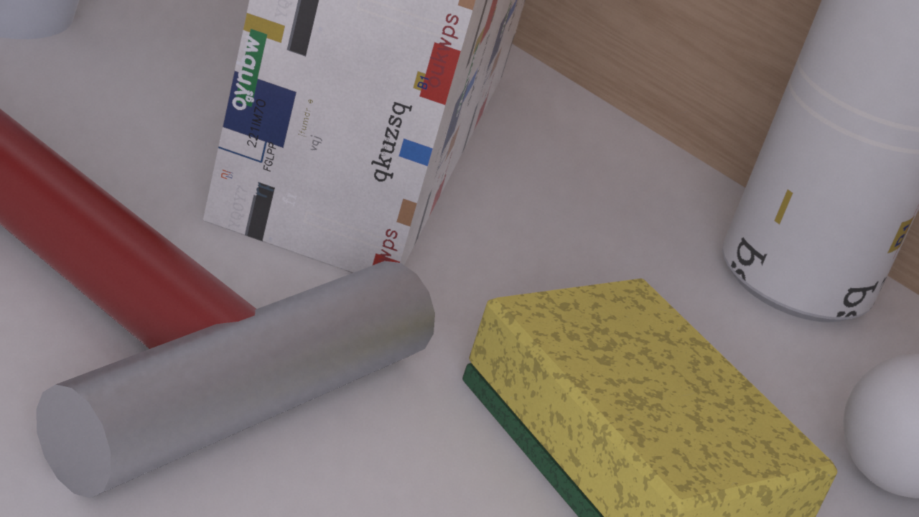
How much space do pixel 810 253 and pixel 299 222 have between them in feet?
0.528

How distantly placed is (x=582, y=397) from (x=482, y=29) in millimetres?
126

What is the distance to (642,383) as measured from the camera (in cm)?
42.3

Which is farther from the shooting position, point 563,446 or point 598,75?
point 598,75

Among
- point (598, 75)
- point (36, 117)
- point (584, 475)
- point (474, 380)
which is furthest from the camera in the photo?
point (598, 75)

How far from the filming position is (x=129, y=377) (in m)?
0.374

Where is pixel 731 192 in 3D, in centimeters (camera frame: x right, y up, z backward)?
(9.9, 2.4, -59.6)

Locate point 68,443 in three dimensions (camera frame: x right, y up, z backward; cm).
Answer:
(-8.8, -4.2, -37.2)

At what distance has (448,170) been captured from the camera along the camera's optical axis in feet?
1.753

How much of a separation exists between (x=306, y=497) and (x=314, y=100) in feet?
0.395

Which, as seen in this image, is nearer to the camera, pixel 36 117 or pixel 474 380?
pixel 474 380

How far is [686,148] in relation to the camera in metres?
0.615

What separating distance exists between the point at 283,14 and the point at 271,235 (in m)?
0.069

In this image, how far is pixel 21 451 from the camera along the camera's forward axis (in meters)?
0.383

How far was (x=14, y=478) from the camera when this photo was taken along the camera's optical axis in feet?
1.230

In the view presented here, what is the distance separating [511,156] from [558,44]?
85 millimetres

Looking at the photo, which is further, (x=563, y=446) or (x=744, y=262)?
(x=744, y=262)

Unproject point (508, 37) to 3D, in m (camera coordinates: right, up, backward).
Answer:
(0.018, 0.080, -0.593)

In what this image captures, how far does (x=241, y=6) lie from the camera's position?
24.42 inches

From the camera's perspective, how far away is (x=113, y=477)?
0.366m

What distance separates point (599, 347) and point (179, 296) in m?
0.110

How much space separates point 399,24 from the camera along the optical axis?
1.456 feet

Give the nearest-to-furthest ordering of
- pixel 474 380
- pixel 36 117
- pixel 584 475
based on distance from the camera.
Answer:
pixel 584 475, pixel 474 380, pixel 36 117
